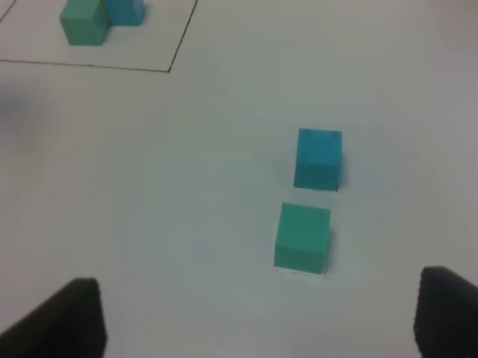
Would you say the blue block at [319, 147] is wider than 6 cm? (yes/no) no
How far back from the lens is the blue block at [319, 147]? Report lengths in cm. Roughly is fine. 41 cm
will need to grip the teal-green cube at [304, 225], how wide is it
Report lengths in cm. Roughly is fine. 4 cm
